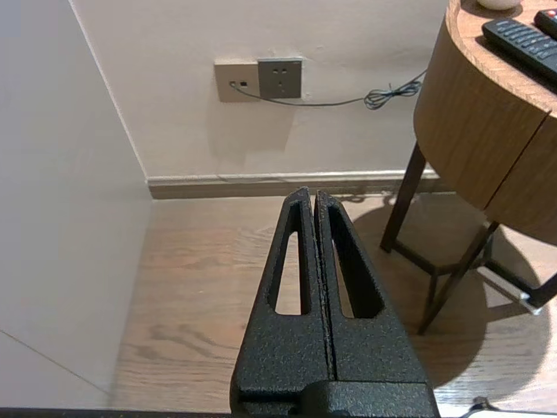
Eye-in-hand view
For this photo, is pixel column 364, row 214 or pixel column 485, row 193 closer to the camera?
Closer: pixel column 485, row 193
Give me the range from the camera to pixel column 35, row 188. [cm]
Approximately 59 cm.
Please tell me the depth of pixel column 274, row 78 as seen from the camera. [cm]
That's 87 cm.
